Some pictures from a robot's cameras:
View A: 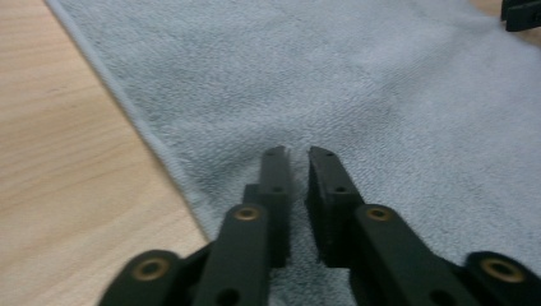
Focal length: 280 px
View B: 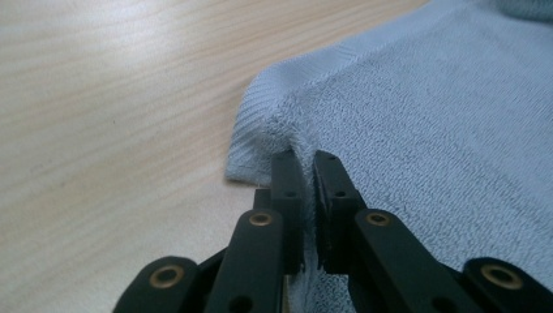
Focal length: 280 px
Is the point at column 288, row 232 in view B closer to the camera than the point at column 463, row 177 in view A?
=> Yes
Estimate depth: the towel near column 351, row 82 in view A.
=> Approximately 16.4 centimetres
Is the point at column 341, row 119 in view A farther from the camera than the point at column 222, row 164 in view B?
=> Yes
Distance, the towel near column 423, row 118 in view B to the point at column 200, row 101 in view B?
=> Approximately 11.6 centimetres
